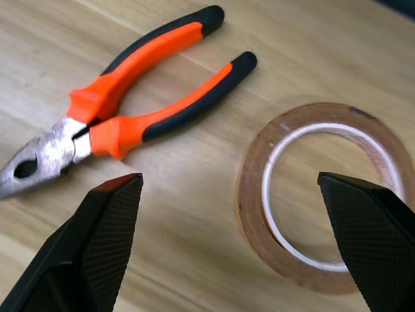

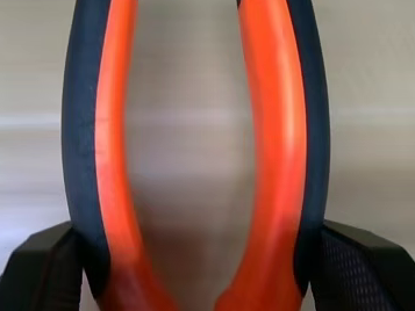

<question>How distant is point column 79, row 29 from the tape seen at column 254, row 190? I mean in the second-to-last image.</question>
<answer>0.142m.</answer>
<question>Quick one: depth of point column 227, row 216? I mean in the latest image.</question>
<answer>0.122m.</answer>
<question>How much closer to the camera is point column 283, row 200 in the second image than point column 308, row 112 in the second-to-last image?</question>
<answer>0.077m.</answer>
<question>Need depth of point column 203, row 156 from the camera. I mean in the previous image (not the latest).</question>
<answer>0.155m.</answer>
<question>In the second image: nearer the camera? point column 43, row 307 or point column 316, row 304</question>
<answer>Point column 43, row 307.</answer>
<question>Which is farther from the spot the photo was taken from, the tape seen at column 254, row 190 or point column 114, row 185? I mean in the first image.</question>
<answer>The tape seen at column 254, row 190.</answer>
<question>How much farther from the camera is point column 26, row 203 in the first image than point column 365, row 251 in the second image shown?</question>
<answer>0.061m.</answer>
